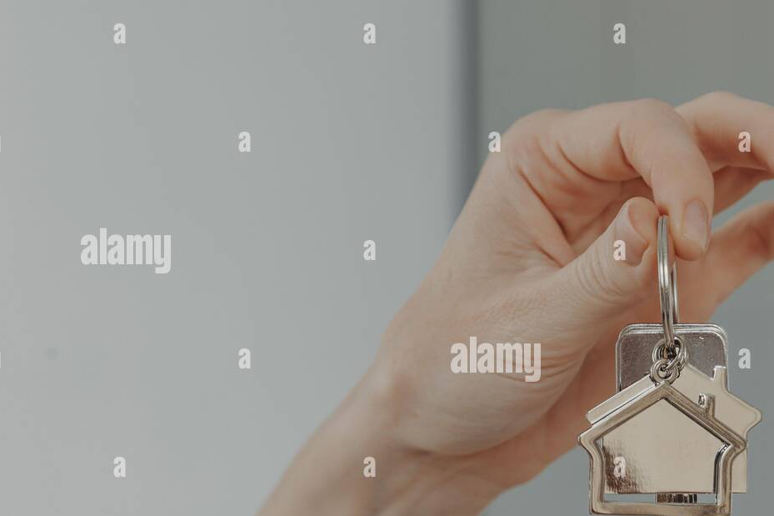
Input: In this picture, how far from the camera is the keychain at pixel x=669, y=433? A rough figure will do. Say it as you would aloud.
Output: Thirty-one centimetres
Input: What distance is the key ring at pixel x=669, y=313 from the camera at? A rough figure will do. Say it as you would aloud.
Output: Thirty-one centimetres
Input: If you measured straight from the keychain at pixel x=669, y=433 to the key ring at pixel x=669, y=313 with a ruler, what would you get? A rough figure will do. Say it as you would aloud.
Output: Three centimetres
